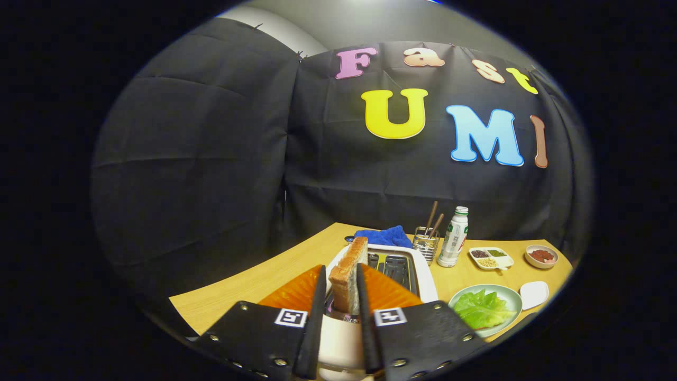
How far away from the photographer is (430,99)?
1.978 feet

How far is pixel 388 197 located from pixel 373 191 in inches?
2.95

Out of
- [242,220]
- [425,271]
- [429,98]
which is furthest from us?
[242,220]

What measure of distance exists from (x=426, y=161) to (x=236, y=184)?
2.867ft

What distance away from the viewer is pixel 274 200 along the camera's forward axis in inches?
37.75

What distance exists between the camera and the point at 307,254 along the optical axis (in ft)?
1.68

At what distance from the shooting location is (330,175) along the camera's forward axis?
86.9cm

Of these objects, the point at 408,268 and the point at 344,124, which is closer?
the point at 408,268

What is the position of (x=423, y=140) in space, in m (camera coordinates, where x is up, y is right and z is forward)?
(0.281, 0.343, 0.653)

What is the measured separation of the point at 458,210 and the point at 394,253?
29.8cm

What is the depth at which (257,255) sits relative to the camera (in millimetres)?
858

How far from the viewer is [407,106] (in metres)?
0.66

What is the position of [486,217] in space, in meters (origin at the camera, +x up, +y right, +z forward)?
(-0.097, 0.613, 0.552)

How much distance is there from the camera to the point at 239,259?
74.7cm

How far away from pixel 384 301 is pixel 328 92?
107.4 cm

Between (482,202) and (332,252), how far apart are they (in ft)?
2.11

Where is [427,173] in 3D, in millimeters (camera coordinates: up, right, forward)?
(116, 350, 662)

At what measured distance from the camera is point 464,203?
59.5 centimetres

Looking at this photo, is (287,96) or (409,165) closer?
(409,165)

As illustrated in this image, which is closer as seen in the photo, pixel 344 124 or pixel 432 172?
pixel 432 172

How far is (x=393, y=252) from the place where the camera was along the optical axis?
23.3 cm

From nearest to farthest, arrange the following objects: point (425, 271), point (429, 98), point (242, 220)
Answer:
point (425, 271) < point (429, 98) < point (242, 220)

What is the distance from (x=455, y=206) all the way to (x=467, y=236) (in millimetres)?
172
